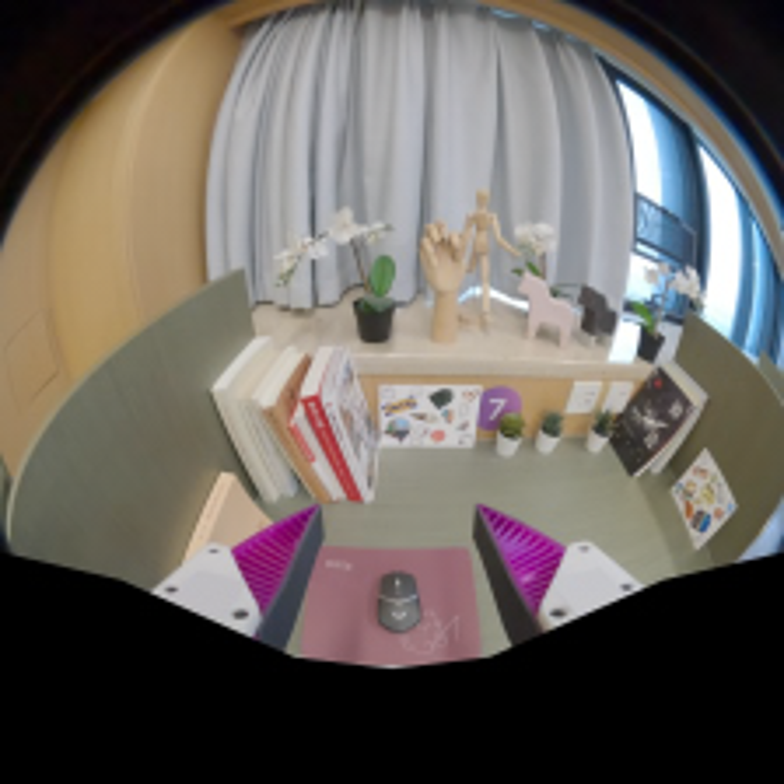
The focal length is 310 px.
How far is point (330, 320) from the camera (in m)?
0.753
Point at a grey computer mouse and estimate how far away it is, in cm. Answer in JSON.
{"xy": [397, 596], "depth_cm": 36.2}
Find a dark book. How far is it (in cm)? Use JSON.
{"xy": [631, 449], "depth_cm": 57.7}
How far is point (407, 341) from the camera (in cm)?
64.6
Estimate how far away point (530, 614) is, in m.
0.064
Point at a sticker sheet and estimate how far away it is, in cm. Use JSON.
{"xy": [421, 418], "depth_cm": 64.8}
